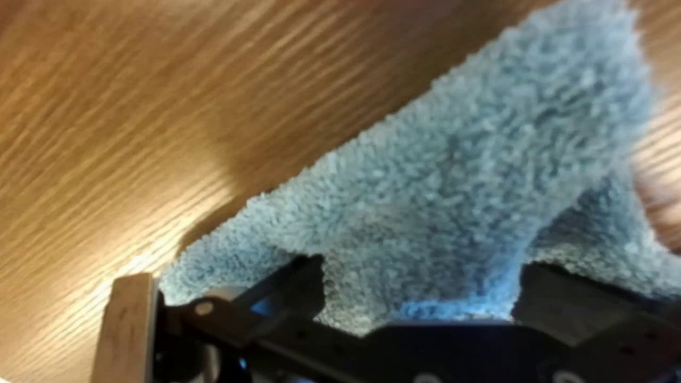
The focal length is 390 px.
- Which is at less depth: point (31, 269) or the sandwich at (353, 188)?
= not in the image
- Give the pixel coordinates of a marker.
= can't see any marker
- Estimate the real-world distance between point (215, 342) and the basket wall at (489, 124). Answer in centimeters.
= no basket wall in view
